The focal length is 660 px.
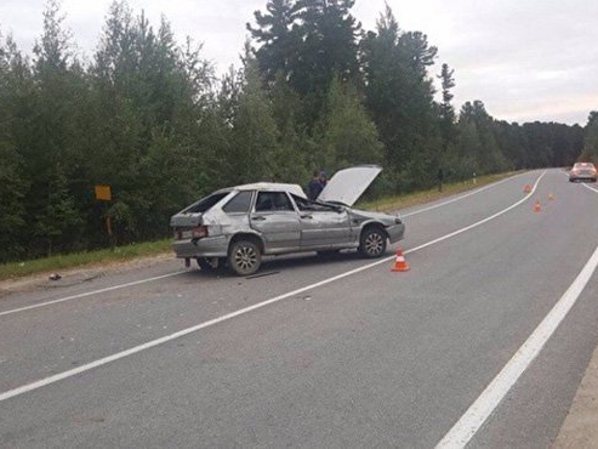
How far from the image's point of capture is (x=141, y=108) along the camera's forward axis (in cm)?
2545

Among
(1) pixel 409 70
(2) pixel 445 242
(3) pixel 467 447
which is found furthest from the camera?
(1) pixel 409 70

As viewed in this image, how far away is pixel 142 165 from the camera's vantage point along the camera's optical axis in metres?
21.5

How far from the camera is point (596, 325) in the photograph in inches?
293

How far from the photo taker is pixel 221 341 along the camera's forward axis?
281 inches

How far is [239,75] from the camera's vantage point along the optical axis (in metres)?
29.5

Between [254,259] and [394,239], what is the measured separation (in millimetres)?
3455

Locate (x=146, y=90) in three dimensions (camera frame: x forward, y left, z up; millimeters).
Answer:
(26696, 6246, 5477)

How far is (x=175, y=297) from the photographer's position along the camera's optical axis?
1004cm

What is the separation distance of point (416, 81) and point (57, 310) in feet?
182

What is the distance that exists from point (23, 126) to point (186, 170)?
5.57 meters

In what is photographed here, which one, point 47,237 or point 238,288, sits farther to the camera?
point 47,237

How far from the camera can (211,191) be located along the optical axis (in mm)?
25002

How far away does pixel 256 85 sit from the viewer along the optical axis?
3133cm

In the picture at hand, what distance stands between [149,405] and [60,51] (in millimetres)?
22301

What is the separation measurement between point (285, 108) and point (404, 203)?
51.5 ft

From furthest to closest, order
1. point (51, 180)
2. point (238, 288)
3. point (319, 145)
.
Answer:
point (319, 145) → point (51, 180) → point (238, 288)

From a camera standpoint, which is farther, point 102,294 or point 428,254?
point 428,254

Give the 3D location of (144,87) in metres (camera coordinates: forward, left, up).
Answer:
(26.57, 6.27, 5.55)

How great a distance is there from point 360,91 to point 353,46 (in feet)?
14.7

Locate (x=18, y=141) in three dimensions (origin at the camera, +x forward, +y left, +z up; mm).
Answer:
(18896, 8143, 2415)

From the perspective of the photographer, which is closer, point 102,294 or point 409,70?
point 102,294

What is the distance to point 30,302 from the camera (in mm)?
10535
